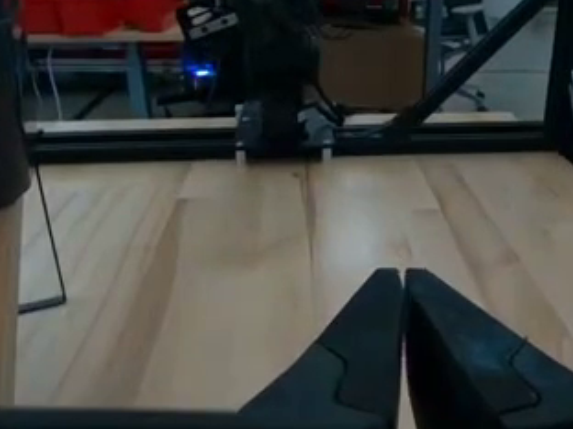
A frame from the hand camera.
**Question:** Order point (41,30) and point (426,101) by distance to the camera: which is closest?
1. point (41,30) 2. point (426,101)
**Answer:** 2

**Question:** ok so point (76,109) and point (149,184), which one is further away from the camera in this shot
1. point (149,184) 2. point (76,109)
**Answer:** 2

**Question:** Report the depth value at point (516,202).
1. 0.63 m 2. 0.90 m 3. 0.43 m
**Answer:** 1

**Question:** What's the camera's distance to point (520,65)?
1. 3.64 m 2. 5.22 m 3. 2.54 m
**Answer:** 1

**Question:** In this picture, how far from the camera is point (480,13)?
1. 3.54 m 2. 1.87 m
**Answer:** 1

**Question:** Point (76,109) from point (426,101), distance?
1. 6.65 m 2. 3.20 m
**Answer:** 2

